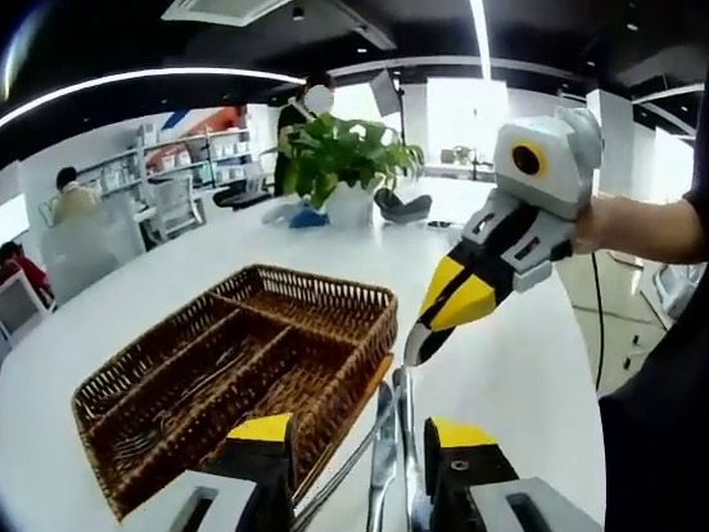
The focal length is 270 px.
farther from camera (the basket at (324, 291) vs the white table at (504, 365)): the basket
the spot at pixel (474, 461) compared to the spot at pixel (222, 233), nearer: the spot at pixel (474, 461)
shallower of the spot at pixel (410, 120) and the spot at pixel (542, 452): the spot at pixel (542, 452)
depth to the spot at pixel (369, 424): 21 centimeters
